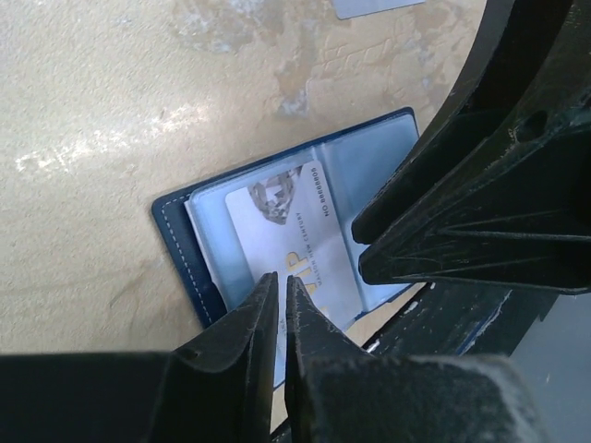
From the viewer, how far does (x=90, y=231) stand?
0.129 metres

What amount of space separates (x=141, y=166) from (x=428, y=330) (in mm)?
203

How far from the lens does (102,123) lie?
13.0 cm

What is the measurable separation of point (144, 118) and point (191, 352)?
10.1 cm

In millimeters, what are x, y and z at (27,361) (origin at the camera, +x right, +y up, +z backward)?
(-25, -12, -32)

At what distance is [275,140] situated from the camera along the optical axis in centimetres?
17.3

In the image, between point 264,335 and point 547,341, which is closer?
point 264,335

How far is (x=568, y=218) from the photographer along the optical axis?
0.387 ft

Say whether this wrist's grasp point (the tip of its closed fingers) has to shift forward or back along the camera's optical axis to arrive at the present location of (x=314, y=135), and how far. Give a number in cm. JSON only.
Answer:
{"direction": "forward", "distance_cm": 3.8}

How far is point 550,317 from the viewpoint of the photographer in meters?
0.348

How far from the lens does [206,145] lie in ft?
0.503

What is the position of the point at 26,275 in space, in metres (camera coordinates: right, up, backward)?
(-0.092, -0.017, -0.119)

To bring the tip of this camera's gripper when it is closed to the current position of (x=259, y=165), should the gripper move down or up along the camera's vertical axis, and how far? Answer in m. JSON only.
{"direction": "up", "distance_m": 0.051}

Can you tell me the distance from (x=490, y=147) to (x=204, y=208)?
0.342 ft

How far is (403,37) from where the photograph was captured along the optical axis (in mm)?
225

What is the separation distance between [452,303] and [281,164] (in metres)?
0.173

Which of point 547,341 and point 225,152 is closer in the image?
point 225,152

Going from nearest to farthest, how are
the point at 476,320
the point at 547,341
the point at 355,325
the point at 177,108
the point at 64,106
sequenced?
the point at 64,106, the point at 177,108, the point at 355,325, the point at 476,320, the point at 547,341

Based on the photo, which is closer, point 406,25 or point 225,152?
point 225,152

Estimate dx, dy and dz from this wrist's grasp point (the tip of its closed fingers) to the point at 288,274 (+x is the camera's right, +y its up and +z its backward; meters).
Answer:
(0.002, 0.001, -0.019)

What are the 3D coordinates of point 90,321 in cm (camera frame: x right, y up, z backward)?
(-7.7, -3.5, -13.0)

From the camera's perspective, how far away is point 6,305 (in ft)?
0.381

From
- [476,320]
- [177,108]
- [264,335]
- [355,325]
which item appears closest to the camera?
[264,335]

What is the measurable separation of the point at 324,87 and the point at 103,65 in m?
0.104

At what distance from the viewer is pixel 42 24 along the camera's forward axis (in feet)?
0.393

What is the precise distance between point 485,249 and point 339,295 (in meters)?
0.076

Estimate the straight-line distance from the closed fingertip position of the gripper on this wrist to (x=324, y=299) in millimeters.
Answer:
39
